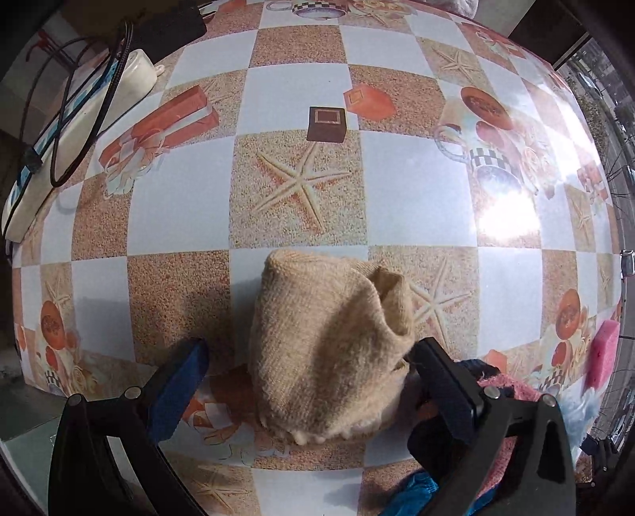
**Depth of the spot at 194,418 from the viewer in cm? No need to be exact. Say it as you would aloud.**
eleven centimetres

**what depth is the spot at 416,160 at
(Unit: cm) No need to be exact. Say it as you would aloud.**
eleven centimetres

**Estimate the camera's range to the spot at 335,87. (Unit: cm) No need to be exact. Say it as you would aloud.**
twelve centimetres

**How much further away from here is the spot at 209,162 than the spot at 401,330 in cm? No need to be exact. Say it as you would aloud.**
five centimetres

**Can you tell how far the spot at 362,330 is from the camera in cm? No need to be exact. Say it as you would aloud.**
six centimetres

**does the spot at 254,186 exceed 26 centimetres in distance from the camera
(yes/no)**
no

